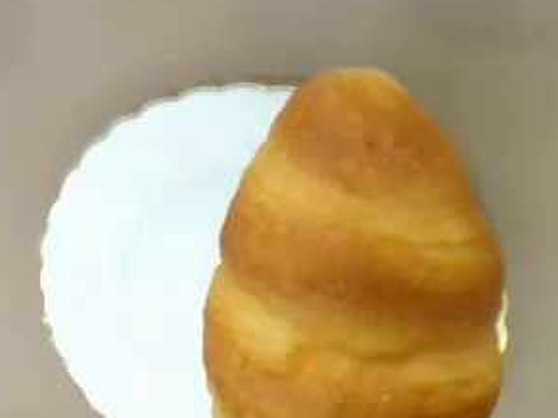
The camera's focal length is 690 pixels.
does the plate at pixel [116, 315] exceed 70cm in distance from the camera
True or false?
False

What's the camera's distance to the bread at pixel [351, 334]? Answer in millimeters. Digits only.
95

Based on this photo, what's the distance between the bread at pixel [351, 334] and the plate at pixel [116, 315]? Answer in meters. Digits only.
0.260

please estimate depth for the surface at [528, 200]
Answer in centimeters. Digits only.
28.3

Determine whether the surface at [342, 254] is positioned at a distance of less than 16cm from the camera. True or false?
True

